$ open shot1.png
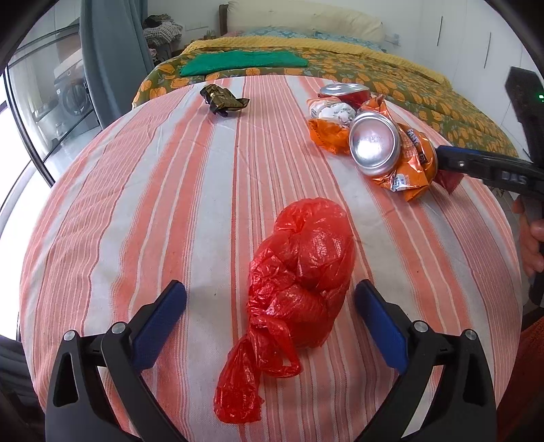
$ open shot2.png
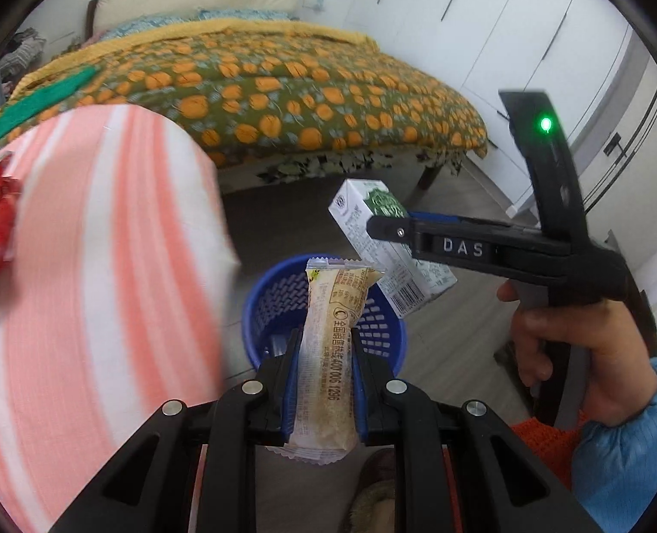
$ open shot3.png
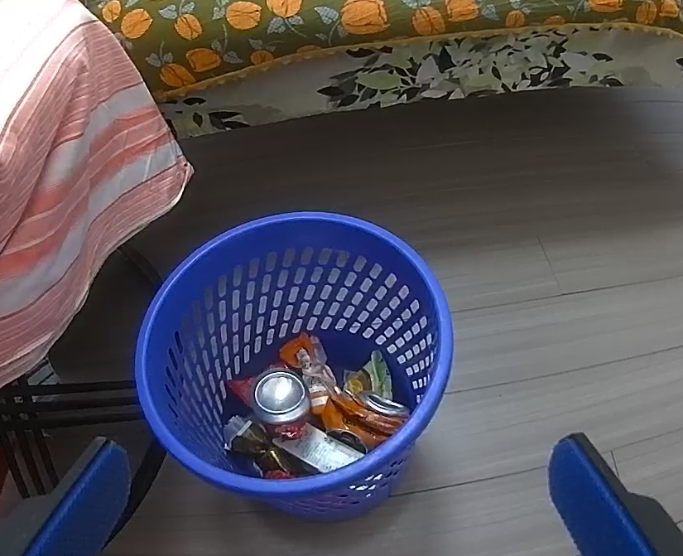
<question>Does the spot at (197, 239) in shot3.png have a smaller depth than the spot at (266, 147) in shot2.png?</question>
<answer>no</answer>
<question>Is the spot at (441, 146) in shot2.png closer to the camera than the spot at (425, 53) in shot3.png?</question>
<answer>no</answer>
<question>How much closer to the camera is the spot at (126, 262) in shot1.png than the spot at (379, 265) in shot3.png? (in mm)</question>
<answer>346</answer>
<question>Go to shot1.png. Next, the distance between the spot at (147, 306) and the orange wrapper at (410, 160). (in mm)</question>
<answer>203</answer>
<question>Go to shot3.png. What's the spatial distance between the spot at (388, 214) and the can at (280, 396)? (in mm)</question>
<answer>401</answer>
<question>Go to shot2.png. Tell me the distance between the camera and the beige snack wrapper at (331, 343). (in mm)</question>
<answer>101</answer>
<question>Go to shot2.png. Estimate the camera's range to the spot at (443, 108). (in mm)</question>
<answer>703</answer>
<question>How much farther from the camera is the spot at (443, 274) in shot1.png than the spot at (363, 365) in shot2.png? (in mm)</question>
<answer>23</answer>
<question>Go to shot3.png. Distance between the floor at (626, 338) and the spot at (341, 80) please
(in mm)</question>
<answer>534</answer>
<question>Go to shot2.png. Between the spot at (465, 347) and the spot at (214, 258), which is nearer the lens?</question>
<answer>spot at (214, 258)</answer>
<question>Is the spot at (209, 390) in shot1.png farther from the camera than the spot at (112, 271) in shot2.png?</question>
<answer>no</answer>
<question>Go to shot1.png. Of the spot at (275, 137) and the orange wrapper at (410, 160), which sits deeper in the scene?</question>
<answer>spot at (275, 137)</answer>
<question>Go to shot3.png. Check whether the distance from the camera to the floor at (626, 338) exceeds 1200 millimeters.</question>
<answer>no</answer>
